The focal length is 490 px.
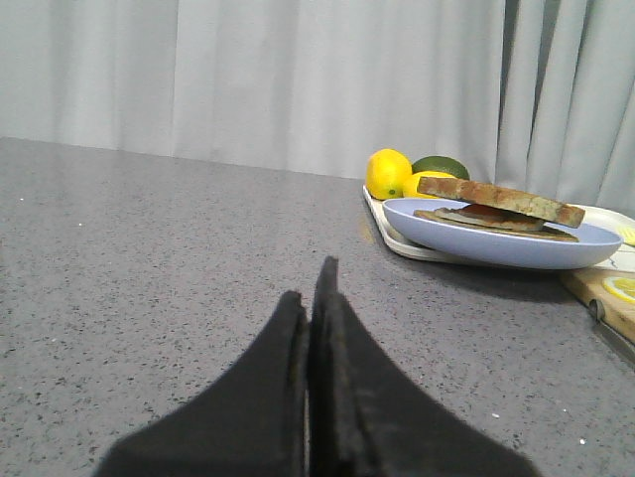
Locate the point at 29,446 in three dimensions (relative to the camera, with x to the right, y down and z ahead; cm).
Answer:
(-12.4, 9.8, 20.9)

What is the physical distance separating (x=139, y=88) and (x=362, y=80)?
342mm

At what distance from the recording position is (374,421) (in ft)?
0.216

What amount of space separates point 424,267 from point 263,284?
0.161 m

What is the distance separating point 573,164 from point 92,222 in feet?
2.359

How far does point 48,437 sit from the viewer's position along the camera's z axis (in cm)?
21.6

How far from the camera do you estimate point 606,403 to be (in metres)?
0.288

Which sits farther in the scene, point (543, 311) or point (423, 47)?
point (423, 47)

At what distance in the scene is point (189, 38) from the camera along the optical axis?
2.378 feet

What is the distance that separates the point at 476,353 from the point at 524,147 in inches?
21.56

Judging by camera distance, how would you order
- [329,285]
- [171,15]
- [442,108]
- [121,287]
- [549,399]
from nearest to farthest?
[329,285] < [549,399] < [121,287] < [171,15] < [442,108]

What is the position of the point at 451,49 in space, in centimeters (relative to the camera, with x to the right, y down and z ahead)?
(20.2, -25.2, 73.8)

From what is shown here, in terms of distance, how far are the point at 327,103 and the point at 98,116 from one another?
0.358 metres

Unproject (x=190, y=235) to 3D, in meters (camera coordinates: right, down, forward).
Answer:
(-0.123, 0.018, 0.472)

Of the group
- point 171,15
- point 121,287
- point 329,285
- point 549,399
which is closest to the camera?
point 329,285

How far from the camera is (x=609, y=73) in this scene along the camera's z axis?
753 millimetres

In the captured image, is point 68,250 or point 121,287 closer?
point 121,287

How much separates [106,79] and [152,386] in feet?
2.025

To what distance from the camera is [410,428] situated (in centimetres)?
6.5

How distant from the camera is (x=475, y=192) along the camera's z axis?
0.429m

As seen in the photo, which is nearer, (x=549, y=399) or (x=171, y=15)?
(x=549, y=399)

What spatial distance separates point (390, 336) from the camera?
1.085 feet

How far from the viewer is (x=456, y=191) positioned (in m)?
0.429
